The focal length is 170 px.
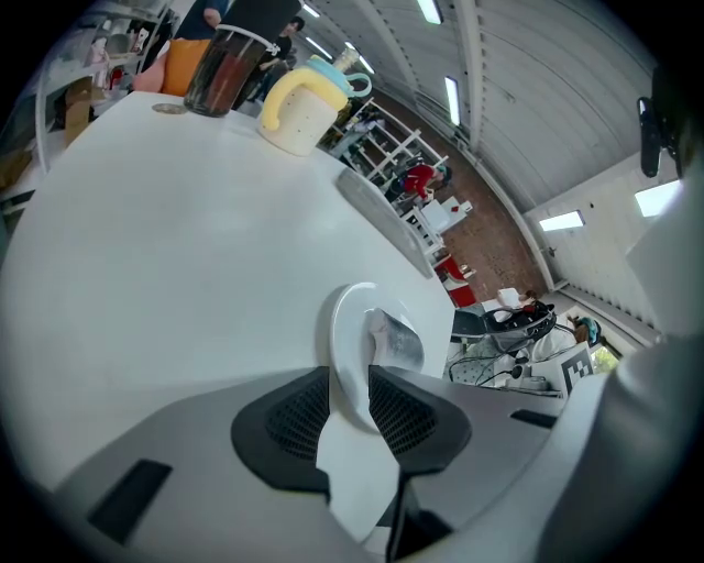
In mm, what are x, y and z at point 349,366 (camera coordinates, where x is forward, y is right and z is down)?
(119, -1, 63)

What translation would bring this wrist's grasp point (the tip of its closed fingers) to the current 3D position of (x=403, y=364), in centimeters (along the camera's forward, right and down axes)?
(2.2, 3.7, 1.6)

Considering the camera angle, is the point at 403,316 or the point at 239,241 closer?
the point at 239,241

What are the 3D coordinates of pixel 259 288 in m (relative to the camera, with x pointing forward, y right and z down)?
(0.107, -0.064, 0.004)

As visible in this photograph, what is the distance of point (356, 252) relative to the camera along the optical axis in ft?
0.760

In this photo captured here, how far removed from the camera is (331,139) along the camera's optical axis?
2.963 meters

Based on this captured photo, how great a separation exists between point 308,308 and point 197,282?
0.080 meters

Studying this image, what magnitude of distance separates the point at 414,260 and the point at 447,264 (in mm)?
3097

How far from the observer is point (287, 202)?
0.583 feet

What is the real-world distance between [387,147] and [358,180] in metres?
3.945

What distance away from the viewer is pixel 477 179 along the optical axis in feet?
8.454

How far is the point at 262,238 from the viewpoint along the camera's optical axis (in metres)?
0.130

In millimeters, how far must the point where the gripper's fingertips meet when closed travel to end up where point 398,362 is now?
41

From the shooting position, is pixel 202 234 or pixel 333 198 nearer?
pixel 202 234

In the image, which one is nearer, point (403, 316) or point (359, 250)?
point (403, 316)

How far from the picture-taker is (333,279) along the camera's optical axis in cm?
16.7

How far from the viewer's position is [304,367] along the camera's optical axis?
4.02 inches

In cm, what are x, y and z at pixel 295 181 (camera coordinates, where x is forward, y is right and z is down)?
(21.5, -8.0, -14.9)

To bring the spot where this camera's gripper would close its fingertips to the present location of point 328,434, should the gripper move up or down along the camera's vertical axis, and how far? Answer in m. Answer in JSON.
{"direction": "down", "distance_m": 0.046}

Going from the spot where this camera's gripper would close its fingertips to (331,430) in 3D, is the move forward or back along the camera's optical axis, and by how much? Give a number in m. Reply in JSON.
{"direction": "back", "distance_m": 0.021}

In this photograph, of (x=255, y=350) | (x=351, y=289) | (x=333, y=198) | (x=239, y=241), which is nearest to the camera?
(x=255, y=350)

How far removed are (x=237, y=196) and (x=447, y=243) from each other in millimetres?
3830

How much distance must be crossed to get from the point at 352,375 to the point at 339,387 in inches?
0.52

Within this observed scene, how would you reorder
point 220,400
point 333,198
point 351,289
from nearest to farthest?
point 220,400 → point 351,289 → point 333,198

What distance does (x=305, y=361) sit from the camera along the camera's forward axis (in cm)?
10.5

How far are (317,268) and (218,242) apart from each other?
0.088 metres

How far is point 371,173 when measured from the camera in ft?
10.992
